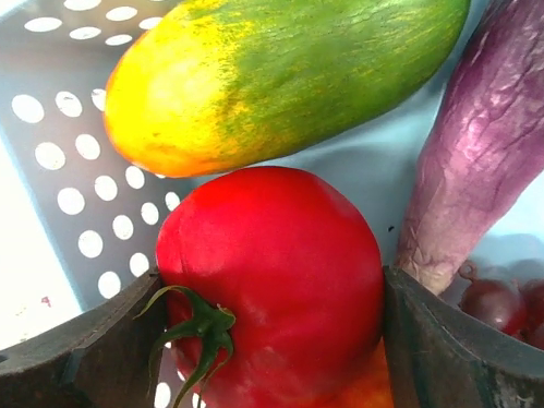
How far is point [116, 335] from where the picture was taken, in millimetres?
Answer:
about 90 millimetres
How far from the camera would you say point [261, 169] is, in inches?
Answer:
about 5.3 inches
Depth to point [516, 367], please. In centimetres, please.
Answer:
about 6.1 centimetres
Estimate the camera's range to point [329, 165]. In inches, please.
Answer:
about 7.0 inches
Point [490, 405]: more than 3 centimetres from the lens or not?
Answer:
yes
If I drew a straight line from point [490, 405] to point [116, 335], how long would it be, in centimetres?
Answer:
about 7.1 centimetres
